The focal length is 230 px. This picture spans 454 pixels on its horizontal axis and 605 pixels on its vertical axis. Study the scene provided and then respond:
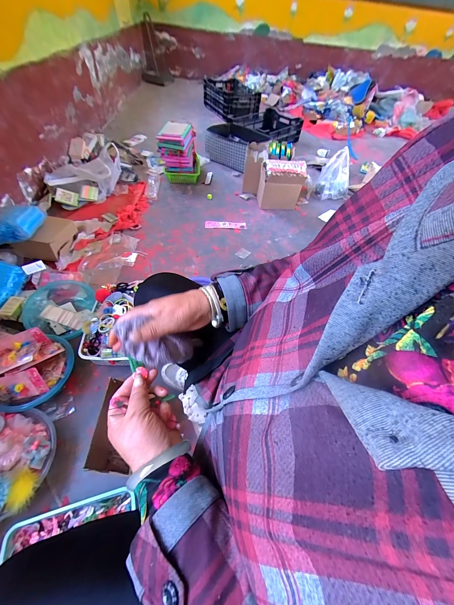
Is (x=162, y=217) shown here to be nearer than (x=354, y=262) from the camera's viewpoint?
No

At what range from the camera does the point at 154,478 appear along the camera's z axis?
0.765 ft

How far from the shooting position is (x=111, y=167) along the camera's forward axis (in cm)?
139.0

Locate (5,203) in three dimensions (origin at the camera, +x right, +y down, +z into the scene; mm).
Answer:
(-1055, -470, 1100)

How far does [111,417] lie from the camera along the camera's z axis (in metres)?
0.28

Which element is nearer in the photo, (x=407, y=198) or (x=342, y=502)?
(x=342, y=502)

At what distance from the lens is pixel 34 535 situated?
51.9 centimetres

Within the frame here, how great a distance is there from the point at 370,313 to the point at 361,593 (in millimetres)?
135

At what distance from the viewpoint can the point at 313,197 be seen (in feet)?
5.23

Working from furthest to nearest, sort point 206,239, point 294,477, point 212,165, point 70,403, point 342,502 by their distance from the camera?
point 212,165 → point 206,239 → point 70,403 → point 294,477 → point 342,502

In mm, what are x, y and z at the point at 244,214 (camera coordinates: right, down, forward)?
(108, -539, 1409)

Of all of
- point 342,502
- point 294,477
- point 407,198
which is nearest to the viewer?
point 342,502

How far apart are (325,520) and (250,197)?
5.356 ft

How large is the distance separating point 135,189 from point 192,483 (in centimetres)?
166.1

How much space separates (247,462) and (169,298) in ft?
0.70

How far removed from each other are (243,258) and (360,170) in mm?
1552

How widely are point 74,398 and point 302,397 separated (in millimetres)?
805

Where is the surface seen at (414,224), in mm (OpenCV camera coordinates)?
(109, -45, 135)

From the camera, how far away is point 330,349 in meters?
0.14

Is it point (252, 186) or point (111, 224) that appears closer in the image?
point (111, 224)

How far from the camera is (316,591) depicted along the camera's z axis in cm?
12.2

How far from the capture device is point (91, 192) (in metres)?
1.41

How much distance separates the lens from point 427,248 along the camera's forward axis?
0.409ft
